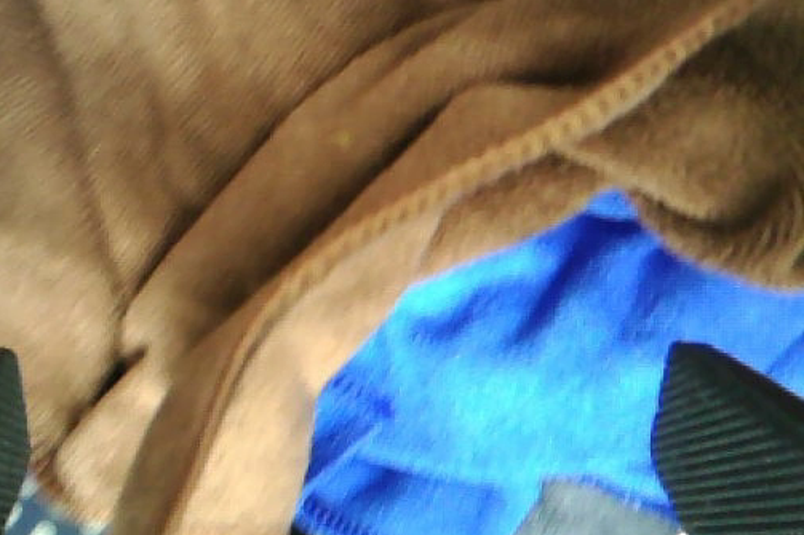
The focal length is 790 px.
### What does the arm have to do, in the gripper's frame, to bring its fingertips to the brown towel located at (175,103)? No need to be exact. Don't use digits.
three centimetres left, four centimetres up, four centimetres forward

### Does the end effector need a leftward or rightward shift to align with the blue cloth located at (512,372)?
right

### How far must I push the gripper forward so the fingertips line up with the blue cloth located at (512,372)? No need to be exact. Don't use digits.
four centimetres

